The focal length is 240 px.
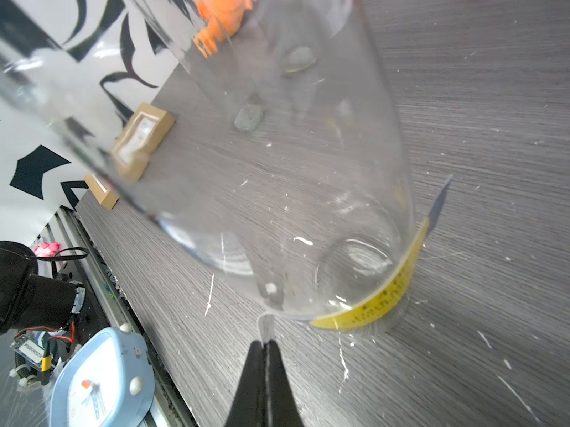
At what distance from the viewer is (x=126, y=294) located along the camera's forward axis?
11.72 inches

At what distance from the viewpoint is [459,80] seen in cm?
22.9

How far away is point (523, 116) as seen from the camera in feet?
0.641

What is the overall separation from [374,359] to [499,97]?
217 mm

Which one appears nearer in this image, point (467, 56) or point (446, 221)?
point (446, 221)

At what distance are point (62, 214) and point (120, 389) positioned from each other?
1.554ft

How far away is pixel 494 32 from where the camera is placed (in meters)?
0.235

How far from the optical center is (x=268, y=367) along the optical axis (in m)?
0.076

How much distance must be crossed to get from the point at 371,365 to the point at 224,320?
0.130m

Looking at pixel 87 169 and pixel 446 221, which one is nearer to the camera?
pixel 446 221

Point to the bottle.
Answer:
(269, 178)

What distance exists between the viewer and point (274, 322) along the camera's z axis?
205 mm

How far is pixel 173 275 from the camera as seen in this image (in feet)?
0.908

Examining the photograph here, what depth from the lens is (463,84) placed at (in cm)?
22.6

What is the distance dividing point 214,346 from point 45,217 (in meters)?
0.565

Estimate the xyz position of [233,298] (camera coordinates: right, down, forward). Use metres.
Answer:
(-0.052, 0.078, 0.231)

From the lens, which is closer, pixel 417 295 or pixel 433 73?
pixel 417 295

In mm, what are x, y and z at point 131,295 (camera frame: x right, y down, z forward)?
(-197, 99, 292)

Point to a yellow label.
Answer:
[380,298]
